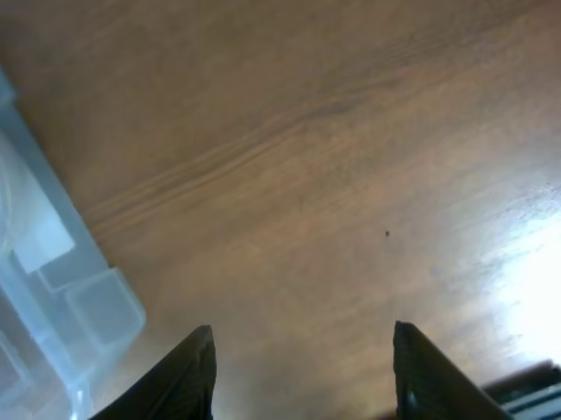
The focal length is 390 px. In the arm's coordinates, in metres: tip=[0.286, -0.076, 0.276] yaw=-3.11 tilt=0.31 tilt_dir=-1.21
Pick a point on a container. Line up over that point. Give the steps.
Container: at (69, 311)
Going straight down, the gripper lands at: (327, 200)
Offset right in the picture: about -0.278 m
Offset up in the picture: about -0.128 m
Picture right, in the arm's axes = (cos(yaw), sin(yaw)) = (cos(-3.11), sin(-3.11)) = (-1.000, -0.032)
Picture up, in the arm's axes = (-sin(yaw), cos(yaw)) = (0.032, -1.000)
Move = offset right * picture right + offset up * picture up = -0.278 * (-1.000, -0.032) + (-0.128) * (0.032, -1.000) = (0.274, 0.137) m
Target = tip + move = (0.286, -0.076) + (0.274, 0.137) = (0.560, 0.061) m
Distance to move = sqrt(0.274^2 + 0.137^2) = 0.306 m
Lined up to begin with (within 0.02 m)? 0.306 >= 0.02, so no
